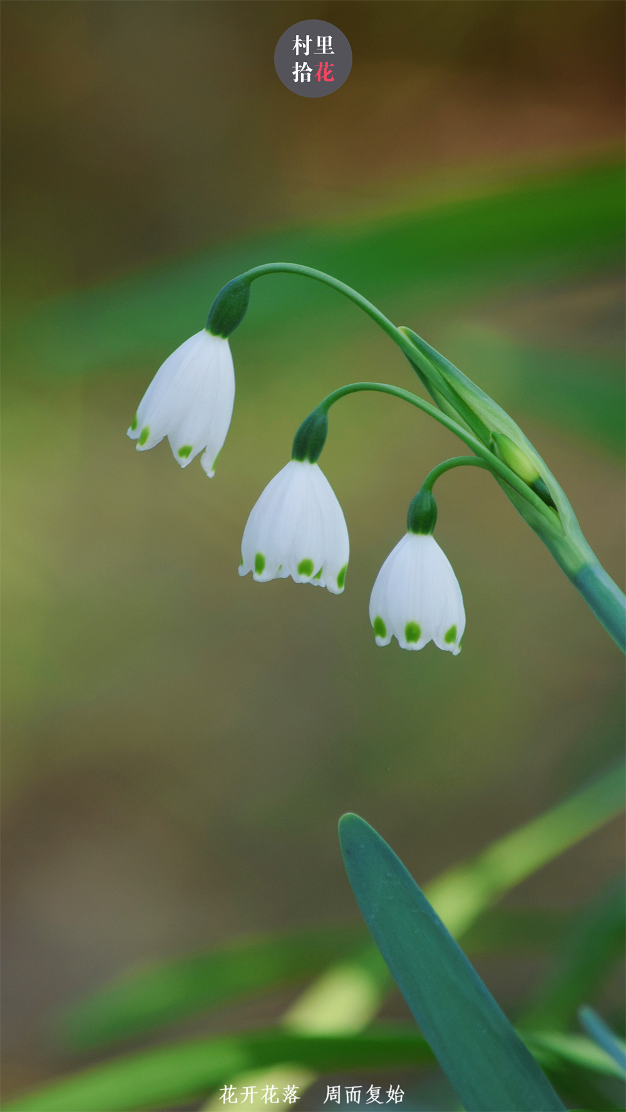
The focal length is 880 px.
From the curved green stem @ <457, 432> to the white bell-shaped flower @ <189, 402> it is 36mm.
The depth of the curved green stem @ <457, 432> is 111mm.
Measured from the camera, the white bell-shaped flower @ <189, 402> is 119mm away.
